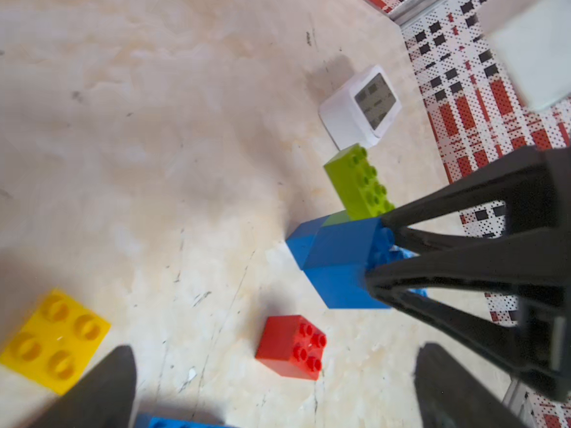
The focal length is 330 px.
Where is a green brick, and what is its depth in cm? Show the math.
Location: (353, 174)
Opposite edges: (338, 194), (376, 175)
Span in the image = √((376 - 338)² + (194 - 175)²) = 42 px
True span ≈ 3.3 cm
Distance from the camera = focal length · true span / span in the image = 330 · 3.3 / 42 = 25.9 cm
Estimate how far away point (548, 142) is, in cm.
59.8
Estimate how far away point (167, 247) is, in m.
0.231
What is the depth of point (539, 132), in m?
0.607
